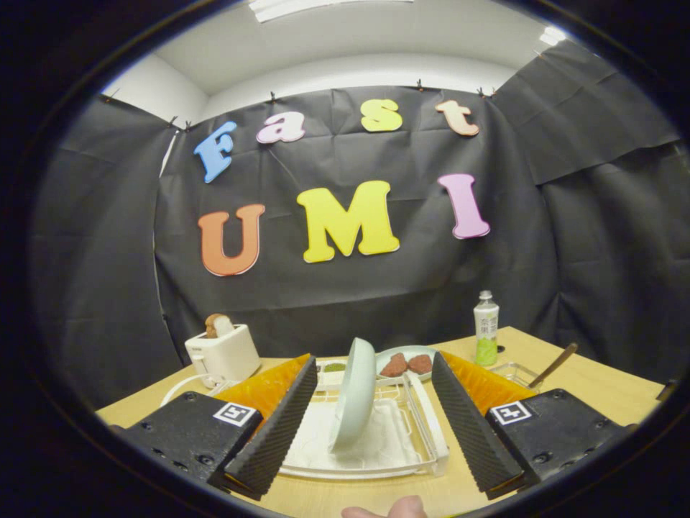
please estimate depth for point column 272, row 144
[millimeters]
834 millimeters

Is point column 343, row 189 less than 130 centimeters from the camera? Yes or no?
Yes

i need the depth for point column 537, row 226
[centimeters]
73.1 centimeters

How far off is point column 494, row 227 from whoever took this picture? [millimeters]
769 millimeters

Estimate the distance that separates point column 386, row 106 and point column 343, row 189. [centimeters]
54.2 centimeters

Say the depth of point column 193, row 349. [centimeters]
44.8 centimeters

